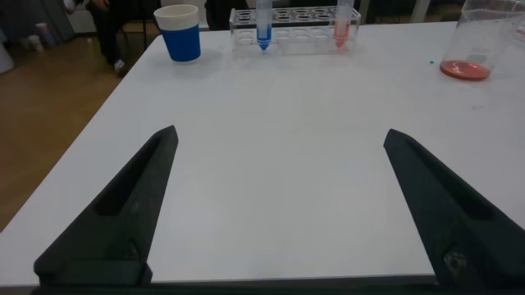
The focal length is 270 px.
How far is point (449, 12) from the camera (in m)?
2.84
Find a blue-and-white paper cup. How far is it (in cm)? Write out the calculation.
Position in the image: (175, 16)
Edge pixels: (161, 34), (198, 32)
Size in pixels = √((198 - 161)² + (34 - 32)²) = 37 px
Actual size ≈ 6.4 cm
Distance from the camera = focal length × actual size / size in pixels = 270 × 6.4 / 37 = 46.7 cm
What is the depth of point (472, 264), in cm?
7.5
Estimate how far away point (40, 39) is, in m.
2.55
